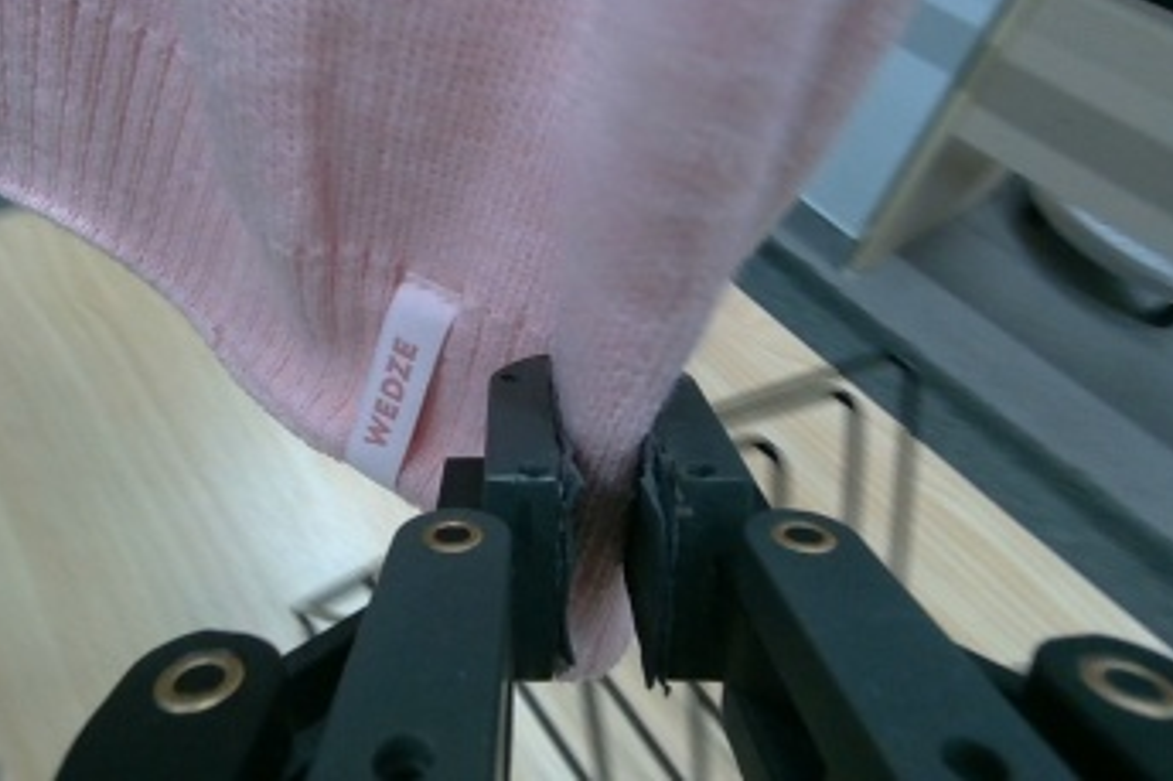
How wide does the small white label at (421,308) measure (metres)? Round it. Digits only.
0.01
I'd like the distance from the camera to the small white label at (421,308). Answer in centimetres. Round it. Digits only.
13
